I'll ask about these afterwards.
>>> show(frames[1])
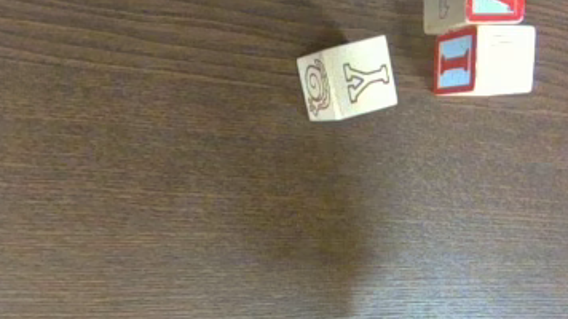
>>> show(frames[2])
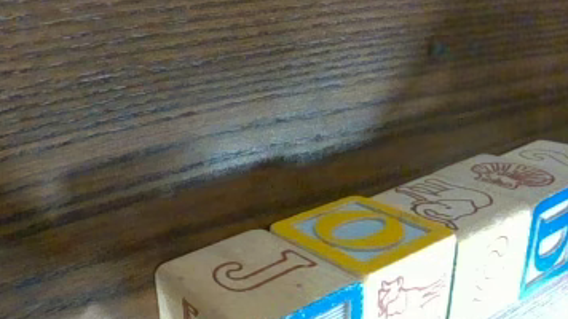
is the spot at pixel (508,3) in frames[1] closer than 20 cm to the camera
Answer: No
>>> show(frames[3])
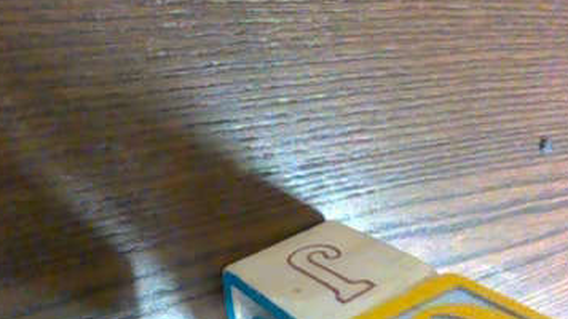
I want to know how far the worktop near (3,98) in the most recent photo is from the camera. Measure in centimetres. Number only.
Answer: 7
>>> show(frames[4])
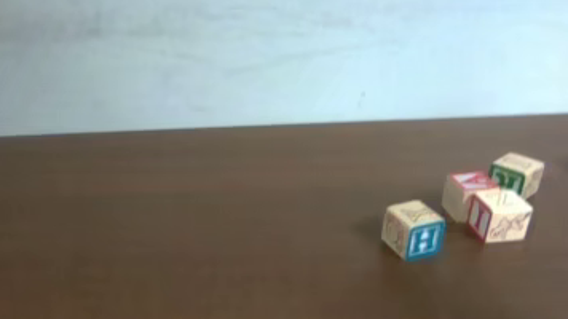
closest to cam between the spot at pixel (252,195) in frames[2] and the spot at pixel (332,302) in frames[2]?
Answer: spot at pixel (332,302) in frames[2]
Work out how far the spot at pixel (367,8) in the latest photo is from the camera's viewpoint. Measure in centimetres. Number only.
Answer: 58
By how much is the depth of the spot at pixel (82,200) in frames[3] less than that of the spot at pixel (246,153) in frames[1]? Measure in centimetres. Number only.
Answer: 16
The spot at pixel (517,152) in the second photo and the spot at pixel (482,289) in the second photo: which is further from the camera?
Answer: spot at pixel (517,152) in the second photo
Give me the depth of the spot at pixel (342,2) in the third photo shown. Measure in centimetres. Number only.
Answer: 11
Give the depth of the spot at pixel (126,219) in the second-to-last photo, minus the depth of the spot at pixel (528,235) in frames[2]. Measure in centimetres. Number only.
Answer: -5
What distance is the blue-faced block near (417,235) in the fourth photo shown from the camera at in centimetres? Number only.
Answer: 39
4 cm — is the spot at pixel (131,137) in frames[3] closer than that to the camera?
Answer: No
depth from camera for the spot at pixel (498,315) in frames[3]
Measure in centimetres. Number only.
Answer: 9
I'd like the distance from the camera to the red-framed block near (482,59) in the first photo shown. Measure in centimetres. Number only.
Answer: 25
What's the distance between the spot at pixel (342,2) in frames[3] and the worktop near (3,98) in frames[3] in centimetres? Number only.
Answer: 7
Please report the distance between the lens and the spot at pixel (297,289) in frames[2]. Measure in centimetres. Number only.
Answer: 10
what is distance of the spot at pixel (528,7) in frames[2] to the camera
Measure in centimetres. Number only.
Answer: 18
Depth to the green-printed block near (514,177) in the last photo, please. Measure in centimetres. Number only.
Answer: 47
